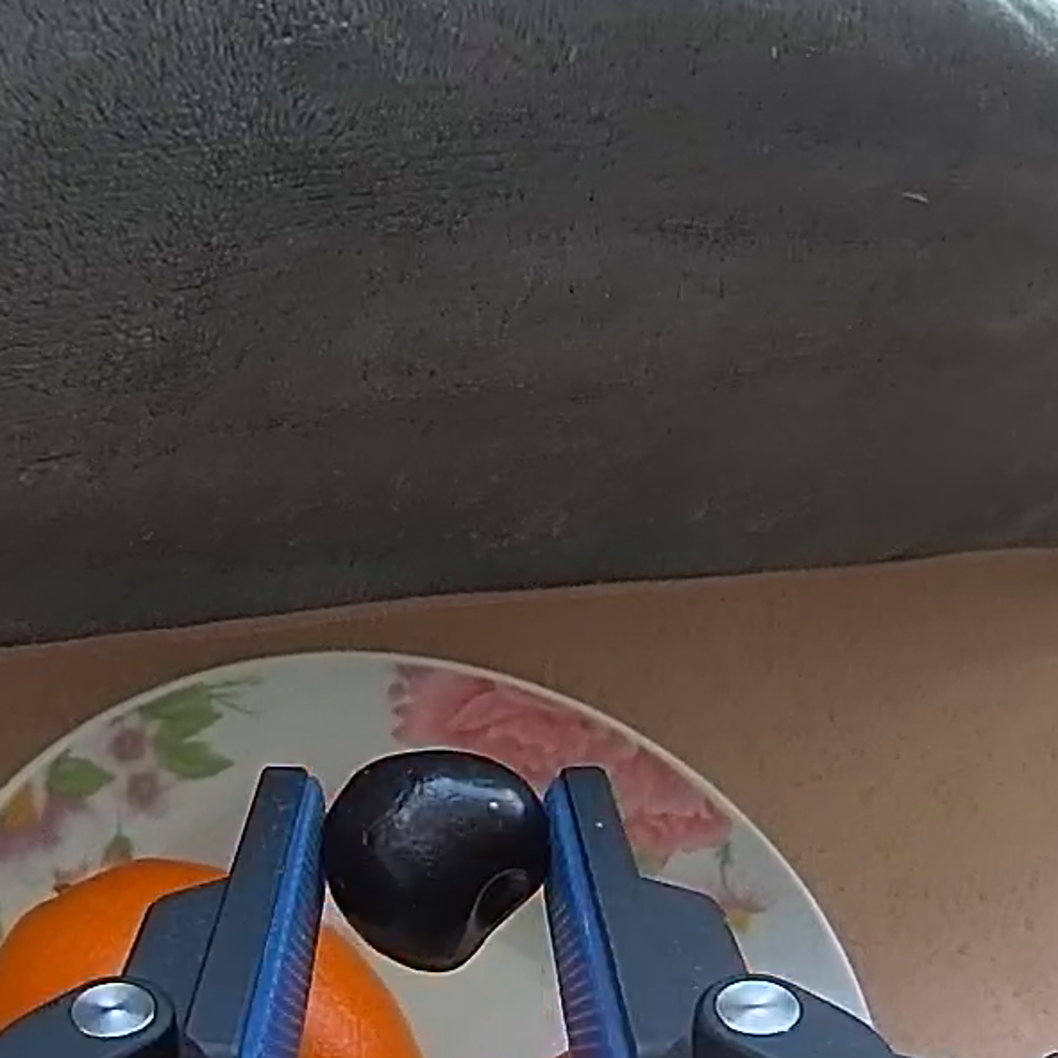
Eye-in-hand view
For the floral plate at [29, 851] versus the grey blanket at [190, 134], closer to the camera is the grey blanket.
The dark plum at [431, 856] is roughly 2.4 cm across.
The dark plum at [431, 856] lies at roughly 10.8 cm from the camera.
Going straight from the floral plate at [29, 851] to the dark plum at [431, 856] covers 10.4 cm.
